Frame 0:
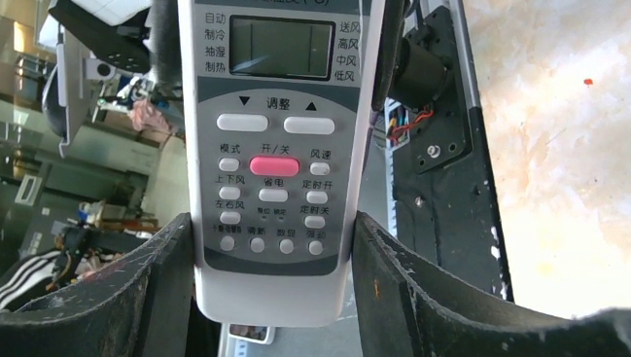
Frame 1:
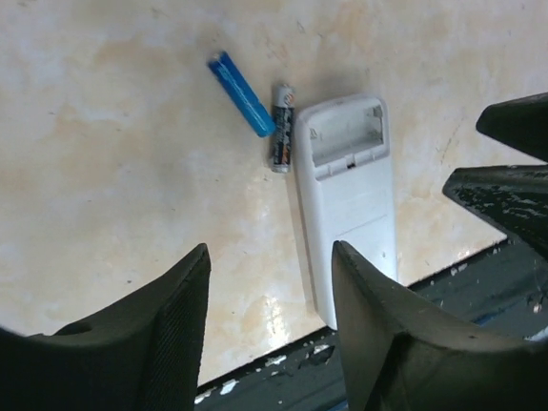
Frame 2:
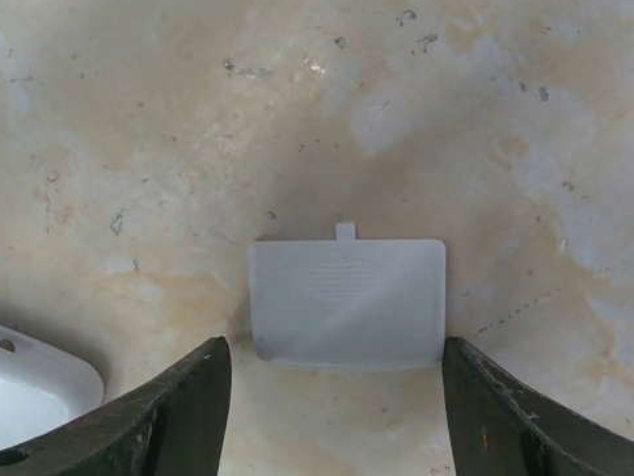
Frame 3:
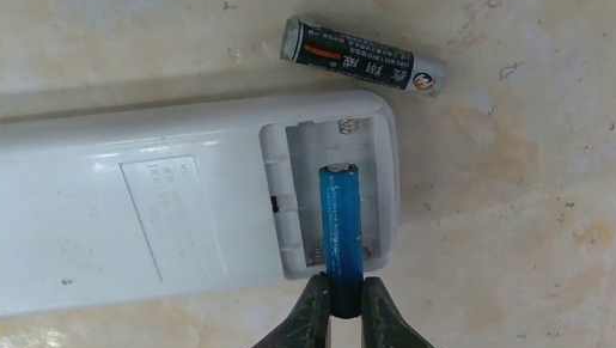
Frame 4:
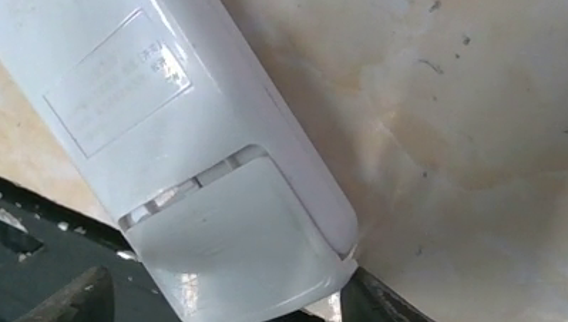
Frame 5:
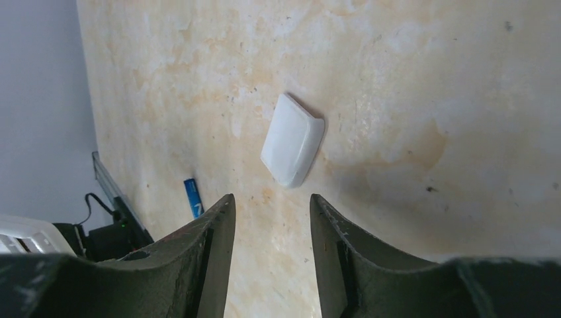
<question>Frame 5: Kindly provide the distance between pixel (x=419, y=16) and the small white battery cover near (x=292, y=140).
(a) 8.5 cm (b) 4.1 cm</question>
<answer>a</answer>
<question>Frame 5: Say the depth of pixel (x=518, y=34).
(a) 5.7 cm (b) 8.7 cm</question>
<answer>b</answer>
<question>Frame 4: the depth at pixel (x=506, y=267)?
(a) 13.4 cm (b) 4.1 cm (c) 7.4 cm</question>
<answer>a</answer>
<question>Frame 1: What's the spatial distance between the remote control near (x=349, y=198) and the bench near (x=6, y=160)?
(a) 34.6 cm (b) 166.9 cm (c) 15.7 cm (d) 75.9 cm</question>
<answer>c</answer>
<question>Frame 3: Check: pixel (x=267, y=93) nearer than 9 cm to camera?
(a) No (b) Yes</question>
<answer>a</answer>
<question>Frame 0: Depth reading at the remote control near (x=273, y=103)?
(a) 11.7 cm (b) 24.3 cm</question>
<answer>a</answer>
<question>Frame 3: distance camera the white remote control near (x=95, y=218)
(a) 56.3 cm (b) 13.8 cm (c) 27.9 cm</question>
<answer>b</answer>
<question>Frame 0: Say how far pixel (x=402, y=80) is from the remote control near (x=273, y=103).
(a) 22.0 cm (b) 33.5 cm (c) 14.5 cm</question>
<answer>b</answer>
